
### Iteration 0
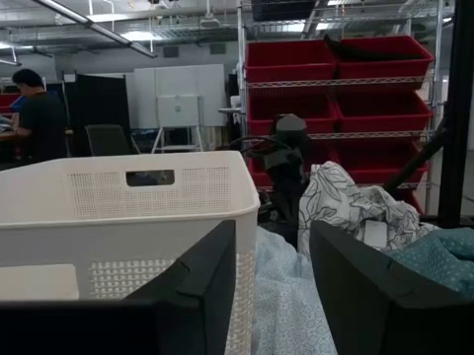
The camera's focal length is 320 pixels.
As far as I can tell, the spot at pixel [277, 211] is 2.1 feet from the camera.

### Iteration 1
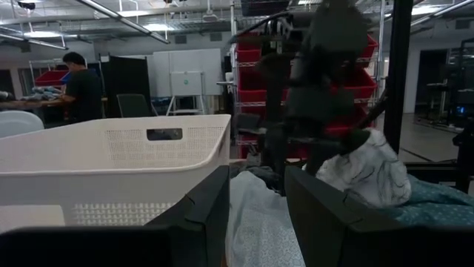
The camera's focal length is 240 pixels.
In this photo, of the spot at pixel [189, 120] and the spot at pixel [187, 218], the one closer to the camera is the spot at pixel [187, 218].
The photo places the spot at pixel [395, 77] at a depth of 2.2 feet.
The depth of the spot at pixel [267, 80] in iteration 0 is 7.5 feet.
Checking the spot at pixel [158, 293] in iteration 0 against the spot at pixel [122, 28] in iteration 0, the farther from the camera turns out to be the spot at pixel [122, 28] in iteration 0.

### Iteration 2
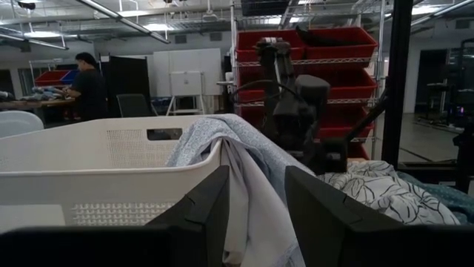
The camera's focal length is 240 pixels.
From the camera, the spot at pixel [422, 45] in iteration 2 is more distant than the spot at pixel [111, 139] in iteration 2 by 13.5 feet.

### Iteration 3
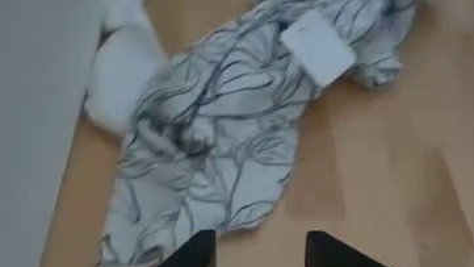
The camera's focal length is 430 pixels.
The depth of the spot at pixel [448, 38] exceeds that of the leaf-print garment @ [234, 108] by 0.4 feet.
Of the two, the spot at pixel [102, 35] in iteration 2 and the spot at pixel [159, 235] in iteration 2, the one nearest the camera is the spot at pixel [159, 235] in iteration 2.

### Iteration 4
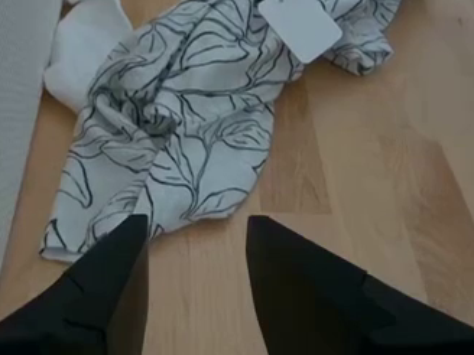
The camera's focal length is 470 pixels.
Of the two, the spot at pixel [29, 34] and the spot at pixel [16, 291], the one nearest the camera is the spot at pixel [16, 291].
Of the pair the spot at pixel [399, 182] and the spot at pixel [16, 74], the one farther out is the spot at pixel [399, 182].
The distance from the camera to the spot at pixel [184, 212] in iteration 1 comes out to 0.2 feet.
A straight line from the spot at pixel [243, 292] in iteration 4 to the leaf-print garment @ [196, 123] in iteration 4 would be 0.3 feet long.

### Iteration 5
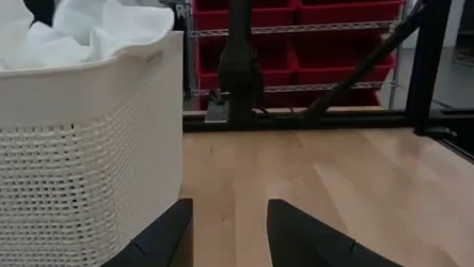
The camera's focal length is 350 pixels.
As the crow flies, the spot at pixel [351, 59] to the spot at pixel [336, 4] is 1.1 feet.
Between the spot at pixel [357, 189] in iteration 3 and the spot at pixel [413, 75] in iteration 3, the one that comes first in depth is the spot at pixel [357, 189] in iteration 3.
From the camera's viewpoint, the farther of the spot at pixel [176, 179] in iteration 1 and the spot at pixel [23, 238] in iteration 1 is the spot at pixel [176, 179] in iteration 1.
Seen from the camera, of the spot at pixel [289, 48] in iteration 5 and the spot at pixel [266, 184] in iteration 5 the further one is the spot at pixel [289, 48] in iteration 5.
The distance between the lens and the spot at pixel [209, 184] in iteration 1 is 0.3 feet.
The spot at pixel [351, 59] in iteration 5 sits 7.2 feet from the camera.
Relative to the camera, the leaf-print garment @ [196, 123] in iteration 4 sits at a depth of 0.9 feet.
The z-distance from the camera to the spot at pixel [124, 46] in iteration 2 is 16.3 feet.
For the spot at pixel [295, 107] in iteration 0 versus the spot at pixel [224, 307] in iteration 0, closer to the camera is the spot at pixel [224, 307] in iteration 0.
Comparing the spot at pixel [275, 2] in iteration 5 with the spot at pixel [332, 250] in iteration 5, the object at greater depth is the spot at pixel [275, 2] in iteration 5.
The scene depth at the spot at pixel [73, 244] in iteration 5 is 0.6 feet.
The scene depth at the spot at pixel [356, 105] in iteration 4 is 1.2 feet.
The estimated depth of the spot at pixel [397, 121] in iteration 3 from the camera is 1.2 feet.
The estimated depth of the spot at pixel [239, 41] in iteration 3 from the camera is 1.0 feet.
